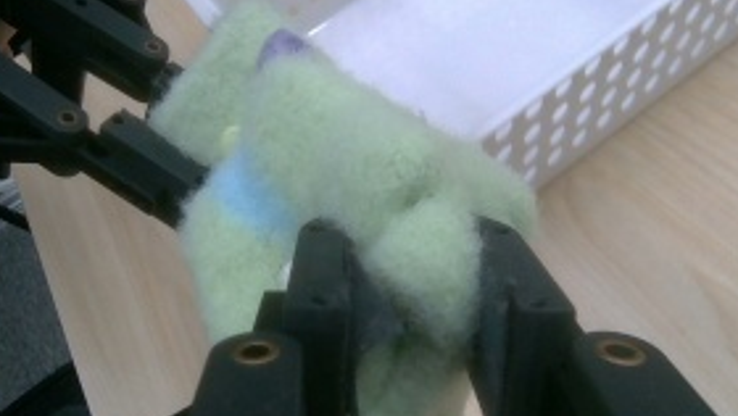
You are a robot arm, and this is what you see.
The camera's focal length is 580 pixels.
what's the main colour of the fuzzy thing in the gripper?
Pale green
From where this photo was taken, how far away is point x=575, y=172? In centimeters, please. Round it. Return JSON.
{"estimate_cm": 28}
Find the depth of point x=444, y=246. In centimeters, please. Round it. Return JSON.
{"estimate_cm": 8}
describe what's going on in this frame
A black gripper is holding a fuzzy, soft-looking item close to the camera, with another black robotic arm reaching in from the upper left. Behind it is a white container with perforated sides on a light wood table. A patch of dark grey floor shows at the lower left.
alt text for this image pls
Black robot grippers holding a fluffy fabric item over a wooden table beside a white perforated basket.
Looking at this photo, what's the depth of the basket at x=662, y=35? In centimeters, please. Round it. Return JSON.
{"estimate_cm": 24}
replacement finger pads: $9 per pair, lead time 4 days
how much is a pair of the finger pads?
$9
